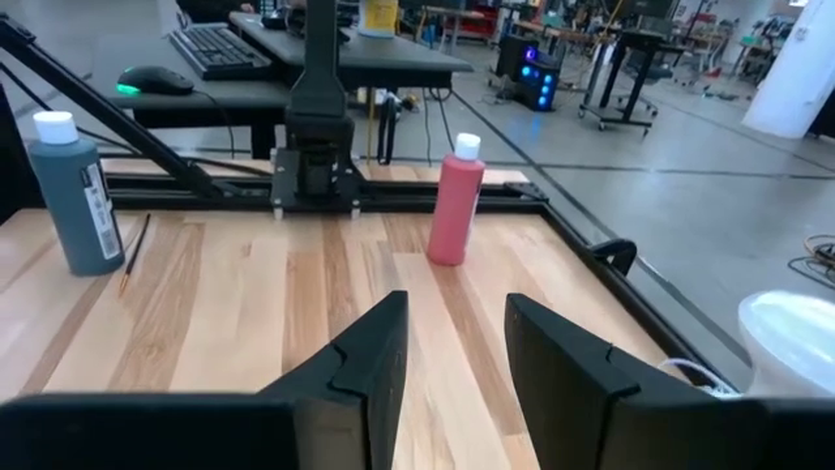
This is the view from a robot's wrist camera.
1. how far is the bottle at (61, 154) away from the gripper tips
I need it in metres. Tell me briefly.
The bottle at (61, 154) sits 0.434 meters from the gripper's fingertips.
